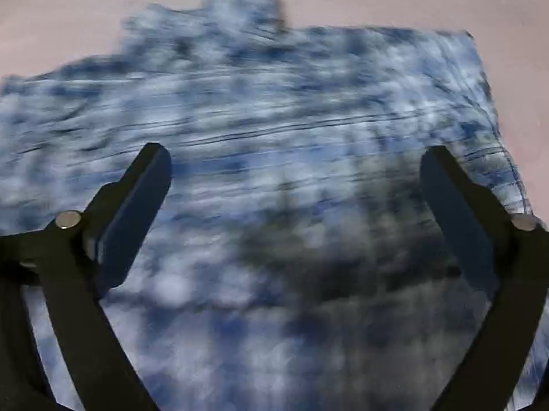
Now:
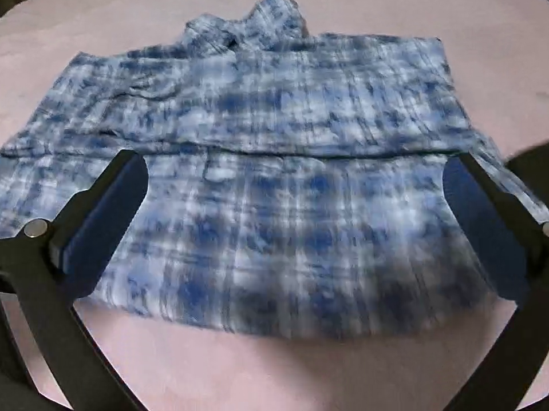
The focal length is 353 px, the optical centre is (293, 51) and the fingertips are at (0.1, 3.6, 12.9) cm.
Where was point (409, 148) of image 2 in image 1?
[443, 266]
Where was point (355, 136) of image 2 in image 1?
[359, 243]
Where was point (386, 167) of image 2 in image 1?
[406, 302]
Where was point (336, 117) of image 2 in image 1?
[331, 197]
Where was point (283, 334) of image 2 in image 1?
out of view
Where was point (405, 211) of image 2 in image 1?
[431, 371]
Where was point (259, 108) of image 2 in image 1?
[215, 176]
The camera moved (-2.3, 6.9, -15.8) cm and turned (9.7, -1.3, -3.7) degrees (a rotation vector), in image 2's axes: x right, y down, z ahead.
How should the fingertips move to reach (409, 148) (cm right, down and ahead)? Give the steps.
Same point in image 1: (443, 266)
Lens distortion: too large to triangulate
Depth by eye: about 30.7 cm
Right of the camera: about 10.8 cm
Down from the camera: about 9.0 cm
Offset = (right, down, depth) - fingertips = (10.8, 9.0, 30.7) - (0.1, 3.6, 12.9) = (10.7, 5.4, 17.8) cm
Between the fingers? no
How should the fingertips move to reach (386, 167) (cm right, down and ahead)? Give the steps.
Same point in image 1: (406, 302)
Lens distortion: too large to triangulate
Depth by eye: about 29.3 cm
Right of the camera: about 8.3 cm
Down from the camera: about 10.3 cm
Offset = (right, down, depth) - fingertips = (8.3, 10.3, 29.3) - (0.1, 3.6, 12.9) = (8.2, 6.7, 16.4) cm
Between the fingers? no
